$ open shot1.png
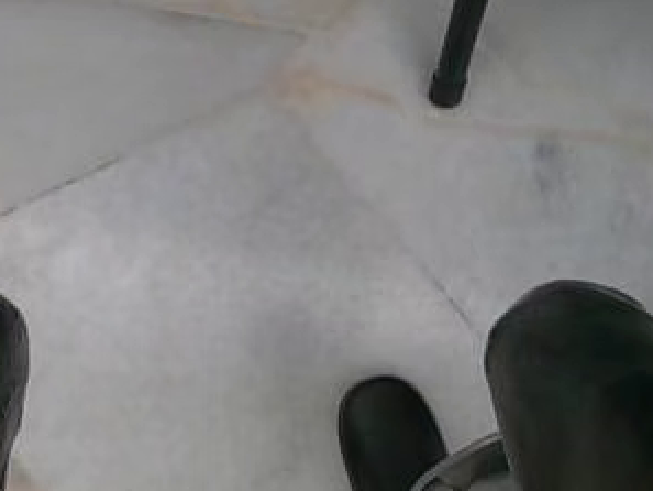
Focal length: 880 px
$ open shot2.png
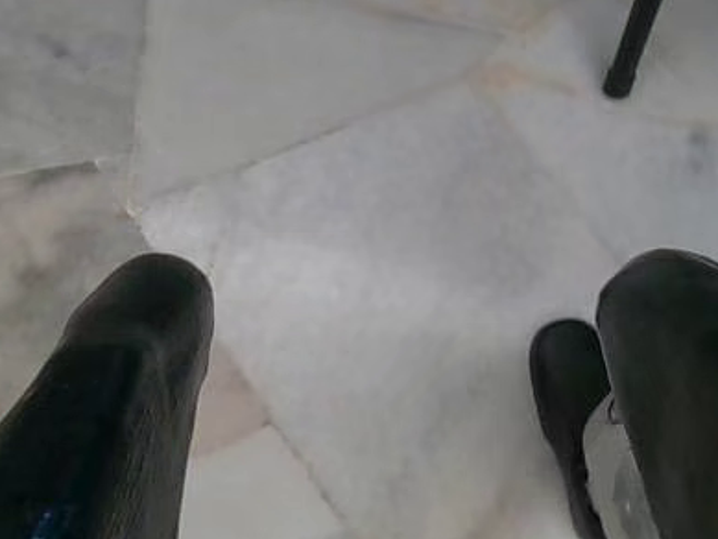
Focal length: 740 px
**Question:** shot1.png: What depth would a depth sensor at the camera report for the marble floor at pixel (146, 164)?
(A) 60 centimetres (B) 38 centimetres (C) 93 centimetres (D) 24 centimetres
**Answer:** A

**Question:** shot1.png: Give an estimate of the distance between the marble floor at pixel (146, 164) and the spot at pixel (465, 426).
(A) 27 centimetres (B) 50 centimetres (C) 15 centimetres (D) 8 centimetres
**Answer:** A

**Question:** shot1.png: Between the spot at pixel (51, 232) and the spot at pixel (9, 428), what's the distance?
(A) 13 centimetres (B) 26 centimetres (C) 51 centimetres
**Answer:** C

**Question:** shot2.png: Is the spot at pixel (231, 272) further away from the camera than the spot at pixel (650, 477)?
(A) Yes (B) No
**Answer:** A

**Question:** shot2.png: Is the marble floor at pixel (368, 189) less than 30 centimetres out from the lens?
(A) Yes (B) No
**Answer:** B

